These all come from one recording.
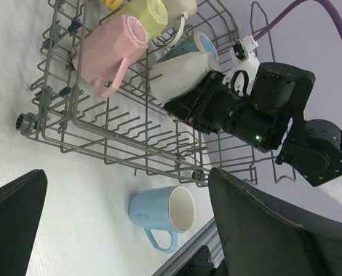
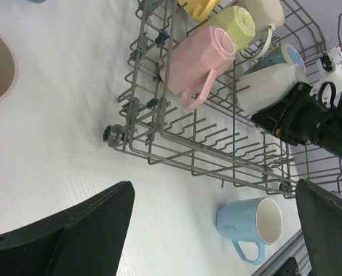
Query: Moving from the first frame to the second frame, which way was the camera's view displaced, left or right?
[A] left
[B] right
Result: A
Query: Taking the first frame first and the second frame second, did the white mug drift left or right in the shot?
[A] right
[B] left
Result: A
